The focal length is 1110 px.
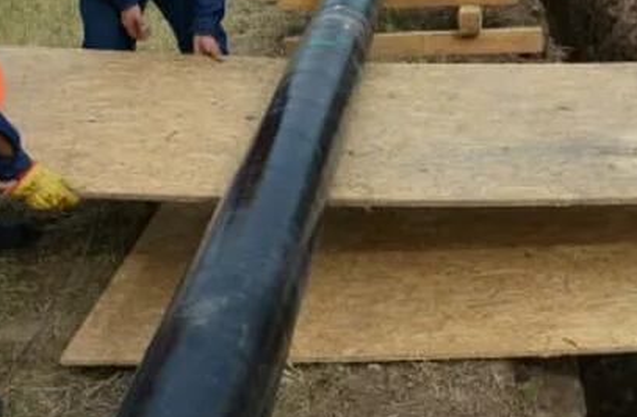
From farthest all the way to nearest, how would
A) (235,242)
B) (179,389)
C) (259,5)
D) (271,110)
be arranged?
1. (259,5)
2. (271,110)
3. (235,242)
4. (179,389)

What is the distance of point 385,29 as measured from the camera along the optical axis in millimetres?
7462

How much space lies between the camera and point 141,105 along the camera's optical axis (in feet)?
13.6

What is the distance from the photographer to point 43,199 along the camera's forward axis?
10.9 feet

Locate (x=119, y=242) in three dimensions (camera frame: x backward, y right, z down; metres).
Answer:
(-4.43, -0.78, 0.13)

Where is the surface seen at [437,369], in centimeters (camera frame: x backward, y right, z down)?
(-355, 38, 50)

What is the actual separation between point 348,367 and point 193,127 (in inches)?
40.5

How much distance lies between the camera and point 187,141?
12.6ft

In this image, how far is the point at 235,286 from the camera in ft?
8.55

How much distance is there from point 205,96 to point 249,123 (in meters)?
0.35

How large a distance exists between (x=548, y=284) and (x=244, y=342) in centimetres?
156

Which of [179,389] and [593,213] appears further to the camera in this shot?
[593,213]

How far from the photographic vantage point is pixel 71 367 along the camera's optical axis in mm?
3593

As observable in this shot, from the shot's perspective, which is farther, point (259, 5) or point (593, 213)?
point (259, 5)

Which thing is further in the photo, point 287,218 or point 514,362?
point 514,362

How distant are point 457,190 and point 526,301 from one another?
1.58ft

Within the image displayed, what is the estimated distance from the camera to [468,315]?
3581 mm

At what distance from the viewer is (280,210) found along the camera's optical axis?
292cm

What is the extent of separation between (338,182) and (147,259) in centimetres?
89

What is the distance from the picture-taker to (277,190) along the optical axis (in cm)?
299

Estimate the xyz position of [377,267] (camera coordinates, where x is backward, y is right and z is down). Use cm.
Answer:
(-390, 21, 20)

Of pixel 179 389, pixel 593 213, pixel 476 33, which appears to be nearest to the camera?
pixel 179 389

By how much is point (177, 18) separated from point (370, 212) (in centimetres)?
143
